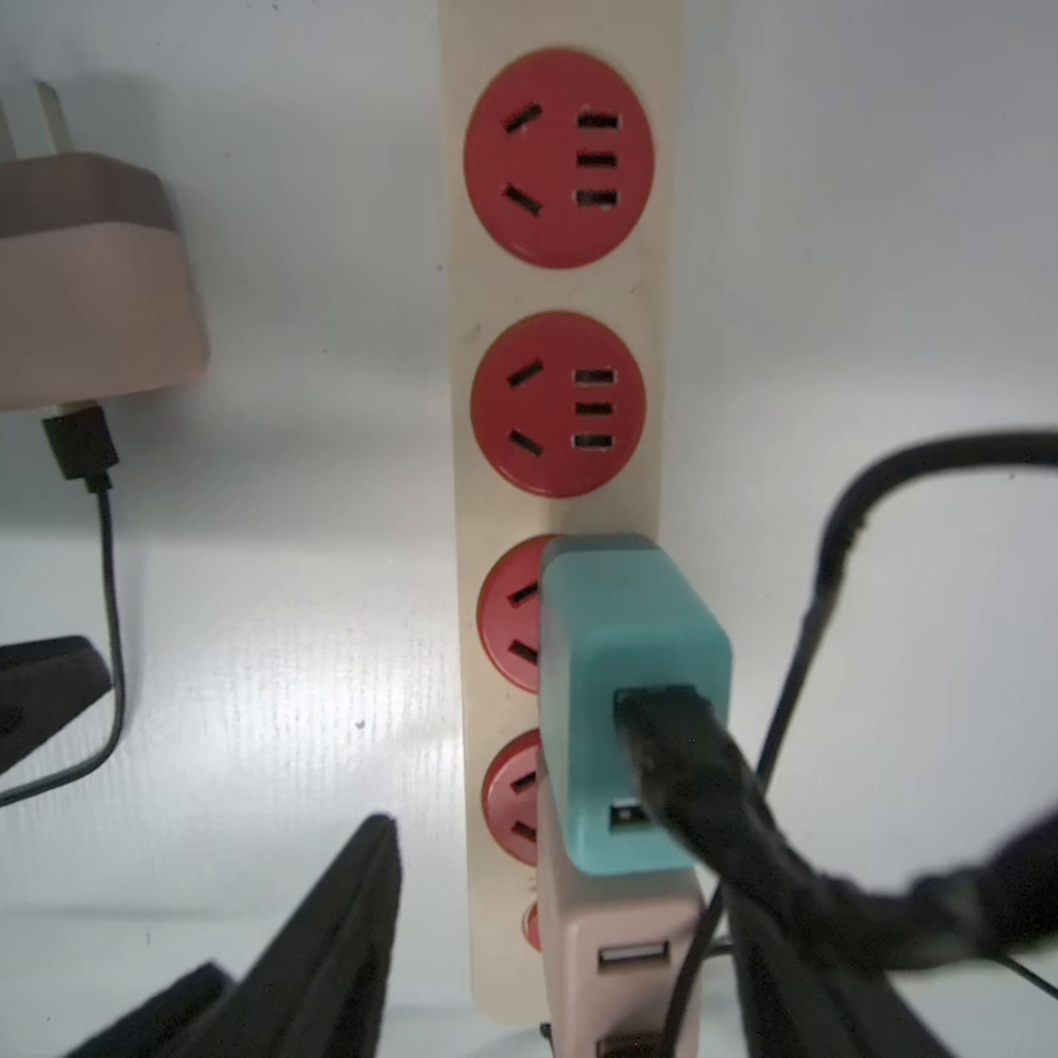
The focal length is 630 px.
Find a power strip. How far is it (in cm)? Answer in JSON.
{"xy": [558, 9], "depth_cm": 11.9}
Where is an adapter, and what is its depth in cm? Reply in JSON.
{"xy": [46, 235], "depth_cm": 12.7}
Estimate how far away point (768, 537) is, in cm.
17.4
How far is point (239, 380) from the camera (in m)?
0.16
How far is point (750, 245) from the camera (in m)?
0.16
